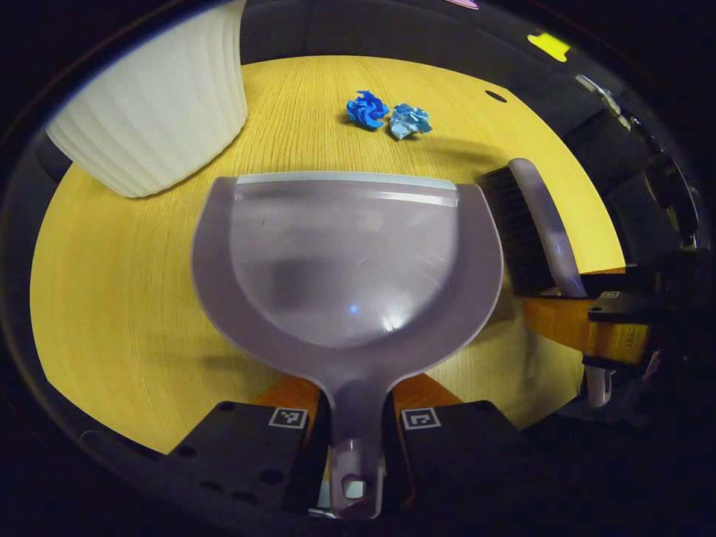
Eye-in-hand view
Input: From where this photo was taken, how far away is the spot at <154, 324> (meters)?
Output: Approximately 0.125 m
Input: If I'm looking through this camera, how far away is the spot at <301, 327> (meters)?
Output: Approximately 0.135 m
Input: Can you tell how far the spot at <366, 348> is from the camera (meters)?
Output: Approximately 0.129 m
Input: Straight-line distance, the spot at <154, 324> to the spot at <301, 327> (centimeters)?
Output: Approximately 11.9 cm
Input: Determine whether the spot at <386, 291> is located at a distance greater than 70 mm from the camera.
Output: Yes
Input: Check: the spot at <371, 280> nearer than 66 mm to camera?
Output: No
